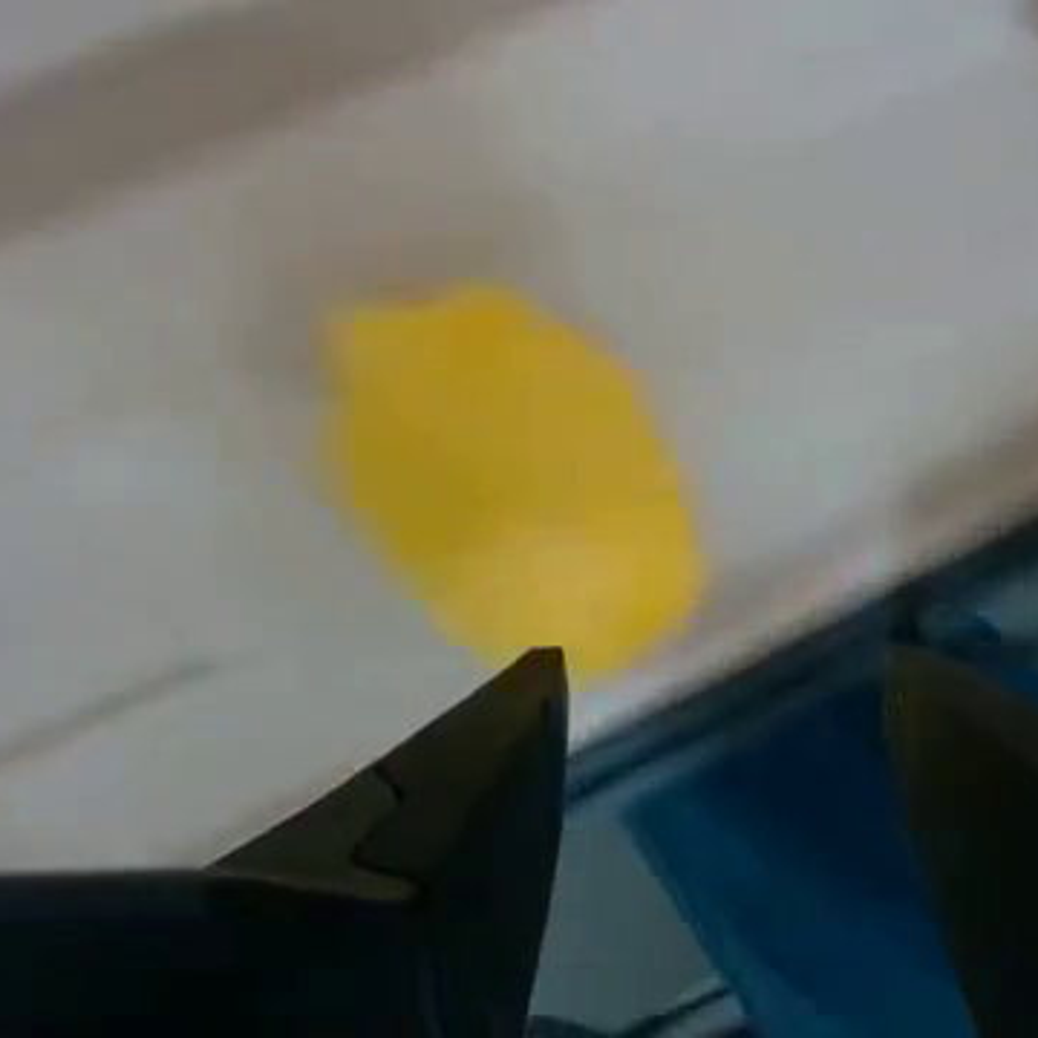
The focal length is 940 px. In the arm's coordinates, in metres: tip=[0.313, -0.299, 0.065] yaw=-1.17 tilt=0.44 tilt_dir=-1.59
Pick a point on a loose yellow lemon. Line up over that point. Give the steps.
Loose yellow lemon: pixel (508, 474)
Going straight down, the gripper lands at: (634, 573)
Offset right in the image ≈ -0.016 m
Offset up in the image ≈ 0.019 m
Image right, in the arm's axes = (cos(yaw), sin(yaw)) = (cos(-1.17), sin(-1.17)) = (0.390, -0.921)
Image up, in the arm's axes = (-sin(yaw), cos(yaw)) = (0.921, 0.390)
Move = offset right · image right + offset up · image up = -0.016 · (0.390, -0.921) + 0.019 · (0.921, 0.390) = (0.011, 0.022) m
Goal = tip + move = (0.313, -0.299) + (0.011, 0.022) = (0.324, -0.277) m
Distance to move = √(0.011² + 0.022²) = 0.025 m
Lined up before the move (within 0.02 m)? 0.025 ≥ 0.02, so no
